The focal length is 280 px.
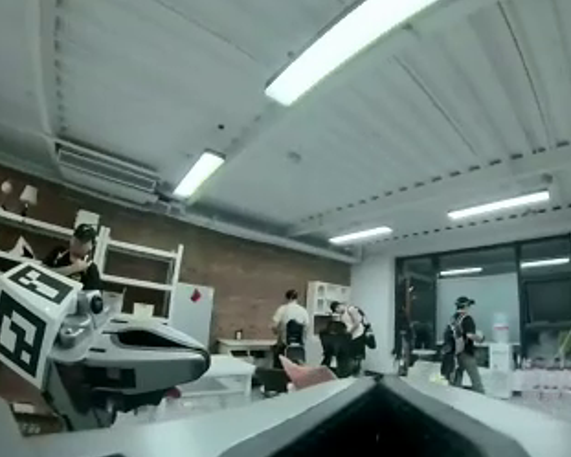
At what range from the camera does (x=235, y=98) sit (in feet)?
7.289

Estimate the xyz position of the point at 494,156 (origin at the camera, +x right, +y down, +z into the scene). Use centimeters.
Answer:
(198.0, -74.7, 214.4)

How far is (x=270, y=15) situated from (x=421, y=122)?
138.8cm

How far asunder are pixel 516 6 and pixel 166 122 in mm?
2900

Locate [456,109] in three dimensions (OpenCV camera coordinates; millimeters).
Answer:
(1251, -958, 1766)

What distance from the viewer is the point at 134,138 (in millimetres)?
3026

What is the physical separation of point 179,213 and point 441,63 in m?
3.838

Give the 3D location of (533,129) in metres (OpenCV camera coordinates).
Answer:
(1.985, -0.891, 1.633)

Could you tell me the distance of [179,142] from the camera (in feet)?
9.901

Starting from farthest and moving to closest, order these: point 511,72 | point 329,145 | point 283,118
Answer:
point 329,145 → point 283,118 → point 511,72

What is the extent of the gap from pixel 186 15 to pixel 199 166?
1.374 m

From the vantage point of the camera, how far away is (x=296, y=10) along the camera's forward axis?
1380 mm

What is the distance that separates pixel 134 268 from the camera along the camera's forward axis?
4070 millimetres

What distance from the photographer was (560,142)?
63.76 inches

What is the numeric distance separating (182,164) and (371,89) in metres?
2.507

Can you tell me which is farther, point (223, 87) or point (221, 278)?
point (221, 278)

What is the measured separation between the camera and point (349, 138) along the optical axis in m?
2.464

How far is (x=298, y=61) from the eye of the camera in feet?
4.433

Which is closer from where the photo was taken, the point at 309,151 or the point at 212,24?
the point at 212,24

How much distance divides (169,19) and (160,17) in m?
0.063

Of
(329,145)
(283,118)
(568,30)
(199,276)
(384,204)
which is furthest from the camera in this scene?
(199,276)

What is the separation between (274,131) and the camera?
2278 mm

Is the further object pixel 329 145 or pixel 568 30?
pixel 329 145
